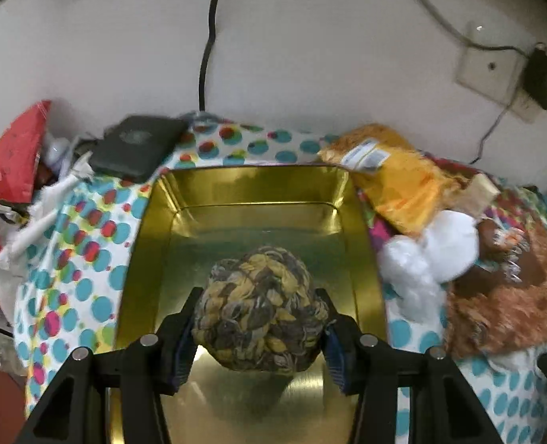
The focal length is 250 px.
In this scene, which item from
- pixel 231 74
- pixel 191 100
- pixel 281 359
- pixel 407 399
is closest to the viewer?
pixel 281 359

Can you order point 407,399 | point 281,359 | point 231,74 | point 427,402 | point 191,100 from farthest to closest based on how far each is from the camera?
1. point 191,100
2. point 231,74
3. point 407,399
4. point 281,359
5. point 427,402

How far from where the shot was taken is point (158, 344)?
66 mm

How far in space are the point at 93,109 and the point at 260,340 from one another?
0.417 metres

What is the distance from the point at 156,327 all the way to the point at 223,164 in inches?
7.21

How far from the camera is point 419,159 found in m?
0.196

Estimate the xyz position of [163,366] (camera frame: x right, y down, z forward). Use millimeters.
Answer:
(-34, 45, 60)

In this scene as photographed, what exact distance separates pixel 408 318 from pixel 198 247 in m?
0.188

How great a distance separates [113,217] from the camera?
21.8cm

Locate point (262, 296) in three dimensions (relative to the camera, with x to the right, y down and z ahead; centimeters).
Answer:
(-0.4, 2.6, 8.3)

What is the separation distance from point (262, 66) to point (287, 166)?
5.73 inches

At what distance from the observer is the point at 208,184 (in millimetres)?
197

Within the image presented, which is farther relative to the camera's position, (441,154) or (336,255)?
(441,154)

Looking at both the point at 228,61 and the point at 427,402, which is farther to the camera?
the point at 228,61

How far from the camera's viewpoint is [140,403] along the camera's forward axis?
41 mm

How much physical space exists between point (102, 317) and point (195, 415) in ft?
0.381

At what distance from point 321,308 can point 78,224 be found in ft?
0.875

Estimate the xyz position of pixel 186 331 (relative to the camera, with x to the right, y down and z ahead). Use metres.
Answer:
(-0.032, 0.041, 0.079)

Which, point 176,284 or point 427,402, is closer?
point 427,402

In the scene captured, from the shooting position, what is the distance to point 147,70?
240 mm

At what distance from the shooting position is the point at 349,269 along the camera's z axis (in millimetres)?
188

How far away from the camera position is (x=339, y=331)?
8.0 cm

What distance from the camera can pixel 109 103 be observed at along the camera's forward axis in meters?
0.278
